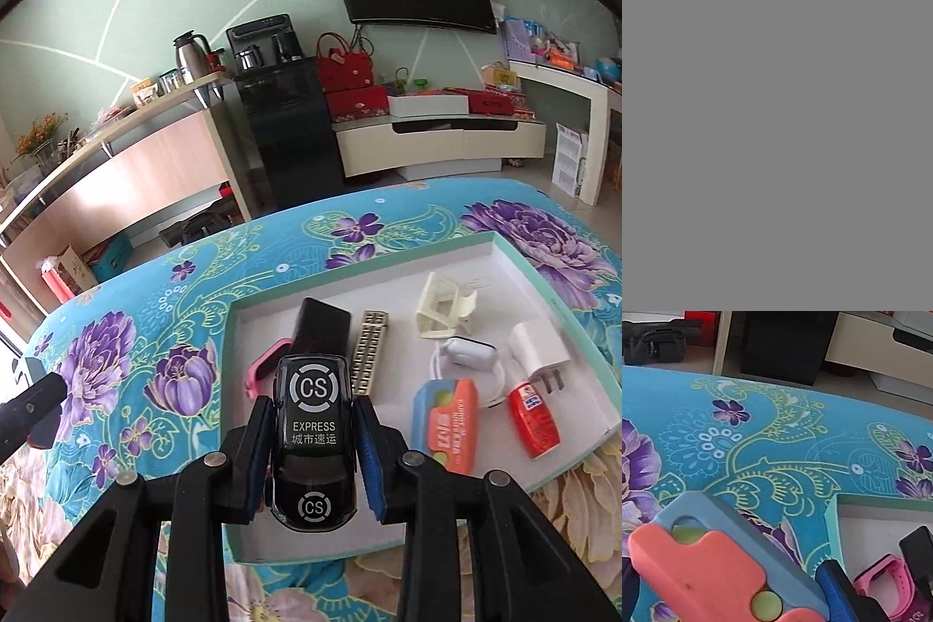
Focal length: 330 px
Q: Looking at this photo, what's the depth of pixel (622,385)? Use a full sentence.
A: Seen from the camera, pixel (622,385) lies at a depth of 37.2cm.
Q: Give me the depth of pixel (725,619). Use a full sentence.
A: In this image, the depth of pixel (725,619) is roughly 9.3cm.
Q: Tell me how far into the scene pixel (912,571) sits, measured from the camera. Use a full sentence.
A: The z-distance from the camera to pixel (912,571) is 24.4cm.
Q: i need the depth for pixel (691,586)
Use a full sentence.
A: The camera sees pixel (691,586) at a depth of 9.7cm.
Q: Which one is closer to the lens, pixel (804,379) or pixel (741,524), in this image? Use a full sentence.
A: Out of pixel (804,379) and pixel (741,524), closest to the camera is pixel (741,524).
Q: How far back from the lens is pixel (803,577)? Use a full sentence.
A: Pixel (803,577) is at a depth of 10.8cm.
